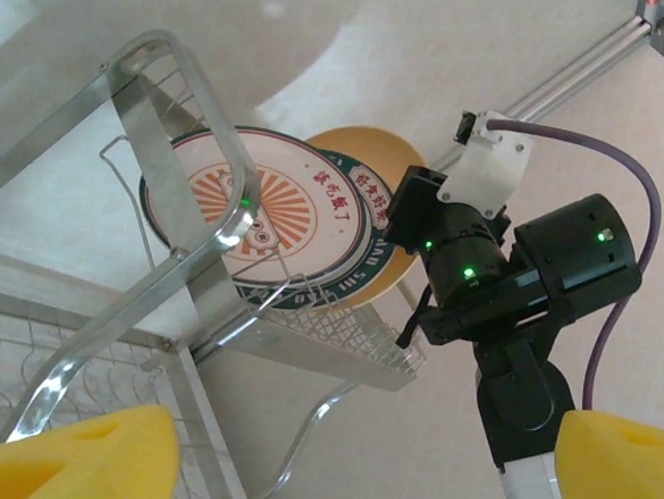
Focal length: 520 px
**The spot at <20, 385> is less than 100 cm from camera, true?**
Yes.

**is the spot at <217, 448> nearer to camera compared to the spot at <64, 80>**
No.

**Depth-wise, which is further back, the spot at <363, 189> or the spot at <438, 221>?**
spot at <363, 189>

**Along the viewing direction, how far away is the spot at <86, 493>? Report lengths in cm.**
6.8

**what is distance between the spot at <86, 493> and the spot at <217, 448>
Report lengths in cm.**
82.0

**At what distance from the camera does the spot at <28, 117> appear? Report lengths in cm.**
49.4

